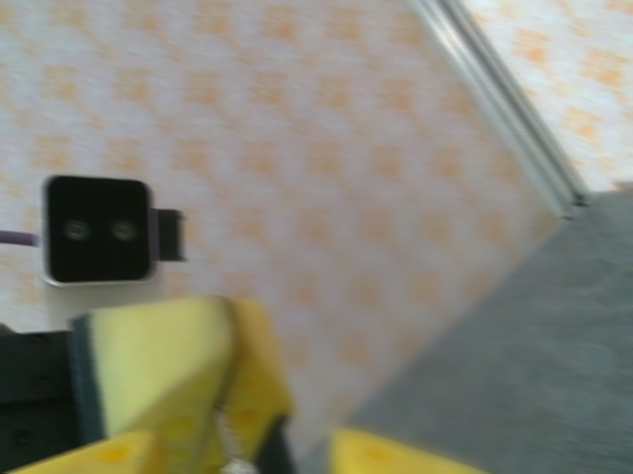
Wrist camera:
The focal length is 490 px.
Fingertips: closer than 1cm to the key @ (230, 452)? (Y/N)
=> N
